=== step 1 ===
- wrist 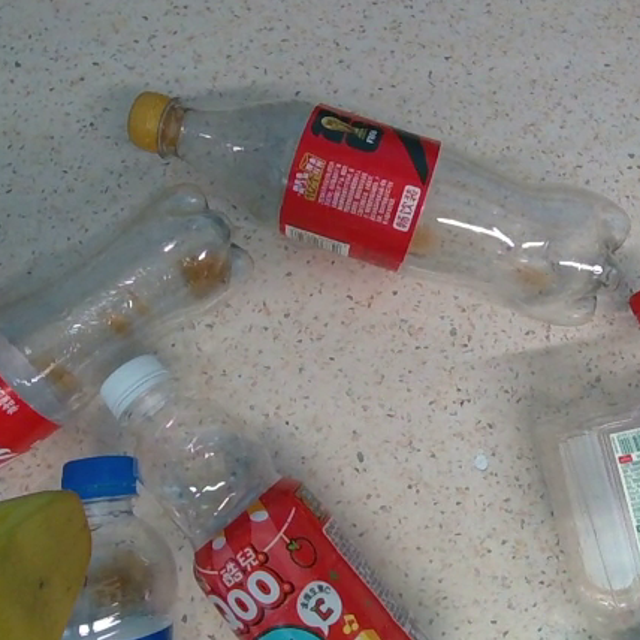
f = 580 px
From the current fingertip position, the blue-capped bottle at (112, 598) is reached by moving 102 mm left, 130 mm down and 82 mm forward.
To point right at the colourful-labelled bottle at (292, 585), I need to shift 31 mm left and 122 mm down.
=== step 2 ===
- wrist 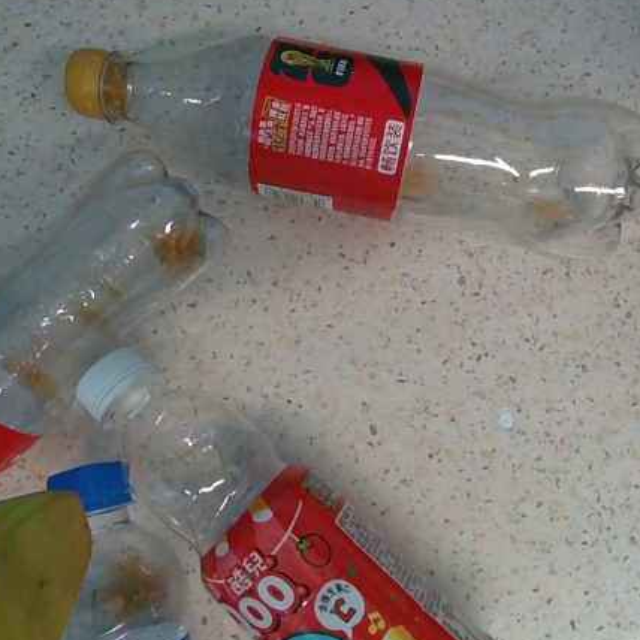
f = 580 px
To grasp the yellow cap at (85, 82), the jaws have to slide left.
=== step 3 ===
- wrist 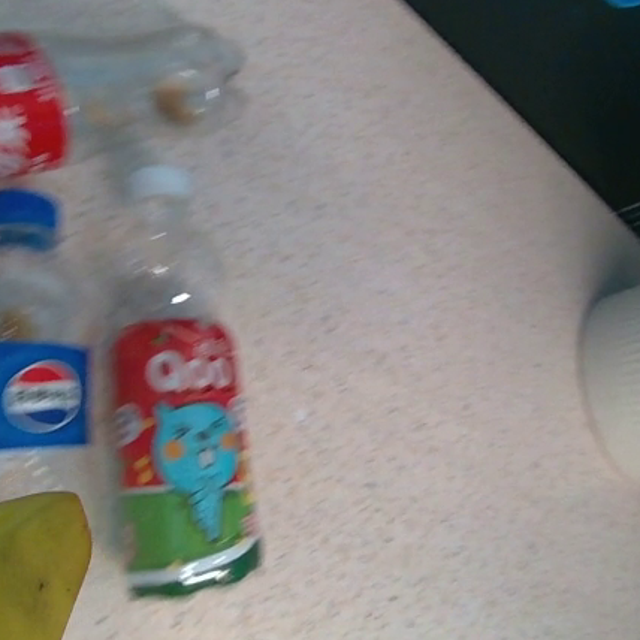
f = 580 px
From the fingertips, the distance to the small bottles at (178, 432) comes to 186 mm.
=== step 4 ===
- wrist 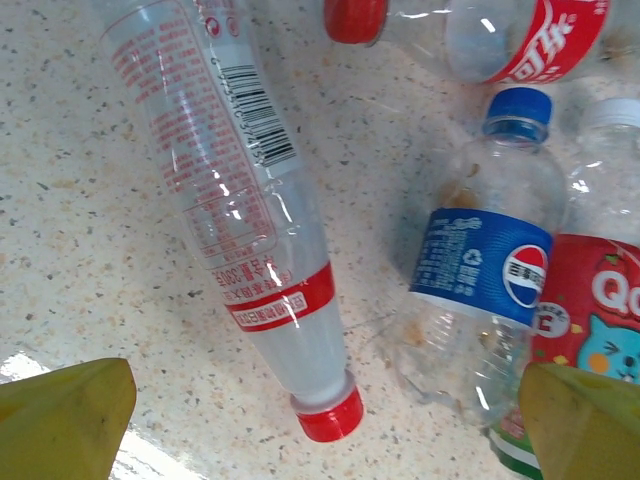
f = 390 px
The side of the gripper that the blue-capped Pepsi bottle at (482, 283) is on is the right.
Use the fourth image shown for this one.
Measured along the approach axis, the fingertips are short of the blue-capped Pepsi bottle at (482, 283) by 68 mm.
